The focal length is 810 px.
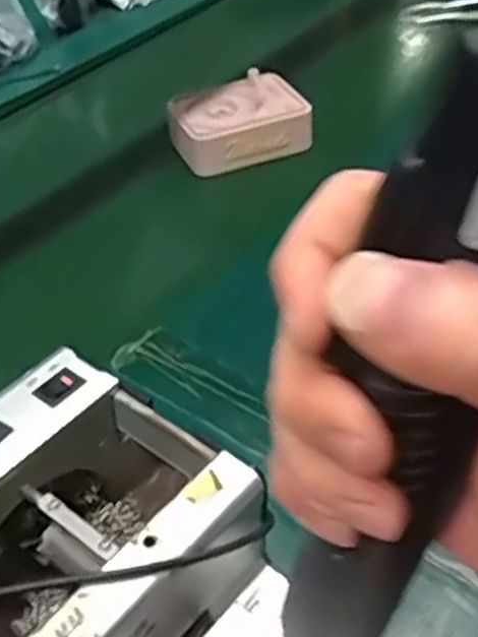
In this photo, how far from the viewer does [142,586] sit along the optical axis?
295mm

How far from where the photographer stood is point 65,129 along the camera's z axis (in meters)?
1.161

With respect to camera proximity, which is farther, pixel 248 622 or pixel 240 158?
pixel 240 158

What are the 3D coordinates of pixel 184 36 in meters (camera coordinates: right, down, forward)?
(-0.078, -0.402, 1.178)

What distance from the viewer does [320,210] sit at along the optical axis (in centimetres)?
18.9

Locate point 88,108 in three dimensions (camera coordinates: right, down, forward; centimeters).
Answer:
(-21.2, -29.6, 115.3)

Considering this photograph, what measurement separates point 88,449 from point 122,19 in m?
0.874

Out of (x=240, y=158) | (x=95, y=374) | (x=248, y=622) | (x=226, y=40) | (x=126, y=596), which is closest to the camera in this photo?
(x=126, y=596)

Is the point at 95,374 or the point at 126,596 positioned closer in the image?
the point at 126,596

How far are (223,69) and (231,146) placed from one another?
48.4cm

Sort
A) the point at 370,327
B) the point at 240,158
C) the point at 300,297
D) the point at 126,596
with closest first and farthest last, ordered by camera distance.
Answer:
the point at 370,327, the point at 300,297, the point at 126,596, the point at 240,158

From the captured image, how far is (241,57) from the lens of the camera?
4.039 ft

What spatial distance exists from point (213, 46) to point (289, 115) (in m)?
0.469

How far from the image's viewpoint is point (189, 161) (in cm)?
79.9

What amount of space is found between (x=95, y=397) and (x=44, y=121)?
868 mm

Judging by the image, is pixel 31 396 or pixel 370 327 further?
pixel 31 396

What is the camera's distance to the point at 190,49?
1194 mm

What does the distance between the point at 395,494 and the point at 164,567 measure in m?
0.139

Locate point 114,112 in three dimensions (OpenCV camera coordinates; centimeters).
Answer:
(-18.1, -29.7, 118.3)

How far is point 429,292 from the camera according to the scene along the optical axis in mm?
148

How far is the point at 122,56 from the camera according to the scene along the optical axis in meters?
1.130

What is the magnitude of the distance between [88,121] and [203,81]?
0.187m

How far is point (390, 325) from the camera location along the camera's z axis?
0.146 metres
